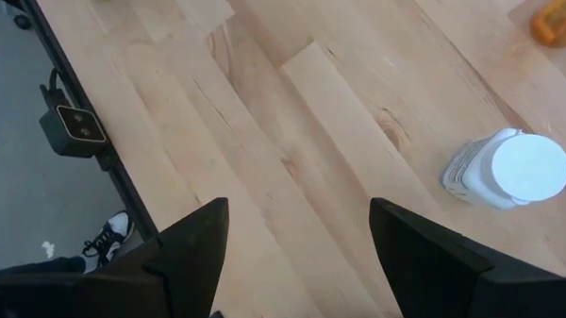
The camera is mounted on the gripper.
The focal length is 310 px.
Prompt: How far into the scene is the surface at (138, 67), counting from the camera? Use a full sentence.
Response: In camera coordinates, the surface at (138, 67) has a depth of 34 centimeters.

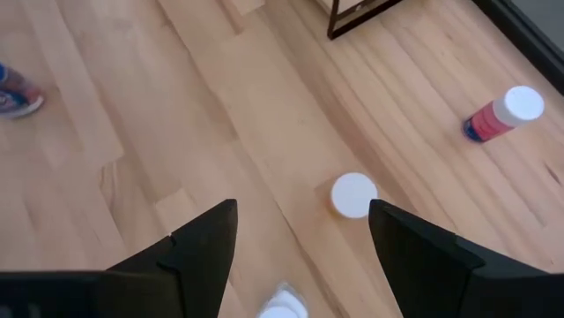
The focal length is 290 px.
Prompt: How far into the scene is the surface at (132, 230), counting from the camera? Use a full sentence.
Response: In camera coordinates, the surface at (132, 230) has a depth of 35 centimeters.

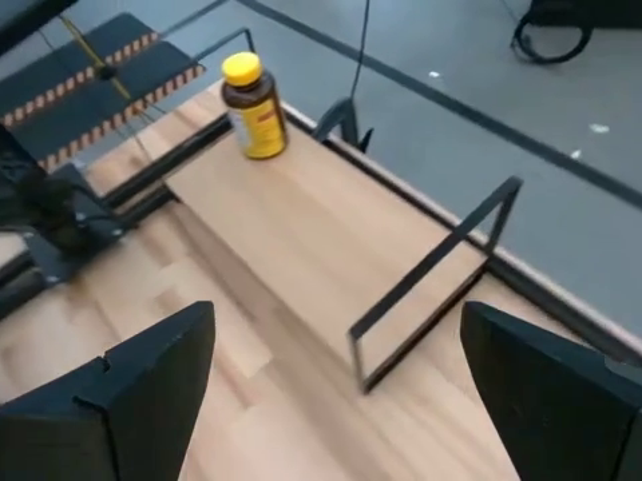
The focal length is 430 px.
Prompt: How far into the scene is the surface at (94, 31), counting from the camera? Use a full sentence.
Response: In camera coordinates, the surface at (94, 31) has a depth of 256 centimeters.

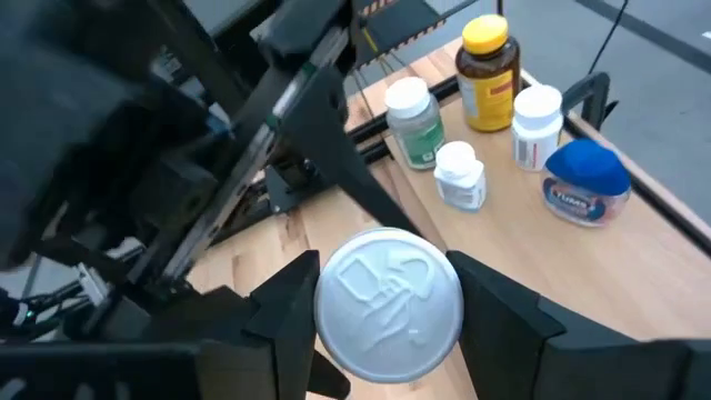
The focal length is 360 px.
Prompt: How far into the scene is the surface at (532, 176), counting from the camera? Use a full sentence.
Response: In camera coordinates, the surface at (532, 176) has a depth of 43 centimeters.

